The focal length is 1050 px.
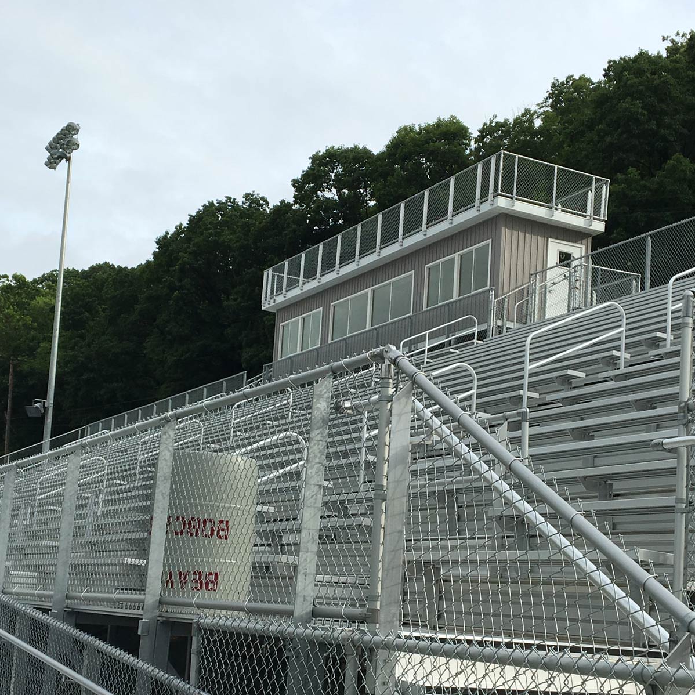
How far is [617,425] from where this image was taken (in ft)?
25.3

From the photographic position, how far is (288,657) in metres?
4.04

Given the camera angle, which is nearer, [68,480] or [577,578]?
[577,578]

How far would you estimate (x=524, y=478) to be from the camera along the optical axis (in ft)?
10.4

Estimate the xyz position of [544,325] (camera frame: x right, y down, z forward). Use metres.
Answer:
(3.30, -0.36, 17.55)

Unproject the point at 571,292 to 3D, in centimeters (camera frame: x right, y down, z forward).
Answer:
(433, -106, 2028)

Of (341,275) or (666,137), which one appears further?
(666,137)

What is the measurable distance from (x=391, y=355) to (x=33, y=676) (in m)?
4.05

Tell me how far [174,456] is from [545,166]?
19.2m

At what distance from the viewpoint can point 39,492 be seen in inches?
310

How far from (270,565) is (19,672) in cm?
260

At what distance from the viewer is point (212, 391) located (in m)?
32.1

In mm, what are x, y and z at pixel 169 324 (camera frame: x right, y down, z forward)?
(-8885, -1142, 52156)

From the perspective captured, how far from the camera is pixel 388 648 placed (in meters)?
3.38

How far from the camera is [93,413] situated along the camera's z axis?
189ft

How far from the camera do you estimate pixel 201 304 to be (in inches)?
2040

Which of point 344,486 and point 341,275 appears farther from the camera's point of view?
point 341,275

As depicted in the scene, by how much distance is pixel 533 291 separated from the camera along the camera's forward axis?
20391 mm

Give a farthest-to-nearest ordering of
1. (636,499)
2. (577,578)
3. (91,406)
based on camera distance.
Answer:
1. (91,406)
2. (636,499)
3. (577,578)

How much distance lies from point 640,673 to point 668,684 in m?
0.07

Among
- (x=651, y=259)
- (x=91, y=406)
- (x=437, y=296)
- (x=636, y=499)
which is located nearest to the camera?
(x=636, y=499)

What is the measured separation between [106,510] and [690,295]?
150 inches

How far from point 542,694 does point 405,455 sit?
1.42 metres
